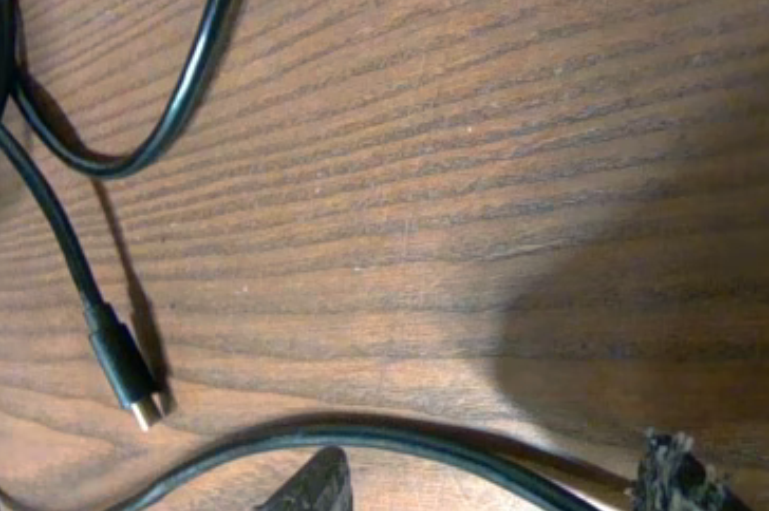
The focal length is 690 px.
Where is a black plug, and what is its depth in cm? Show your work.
Pixel: (127, 370)
Endpoints: (94, 304), (153, 423)
Size in pixels = sqrt((153 - 94)^2 + (423 - 304)^2) = 133 px
Actual size ≈ 3.3 cm
Depth = focal length * actual size / size in pixels = 690 * 3.3 / 133 = 17.1 cm
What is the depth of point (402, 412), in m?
0.130
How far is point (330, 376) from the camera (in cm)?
13.9
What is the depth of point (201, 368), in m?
0.163
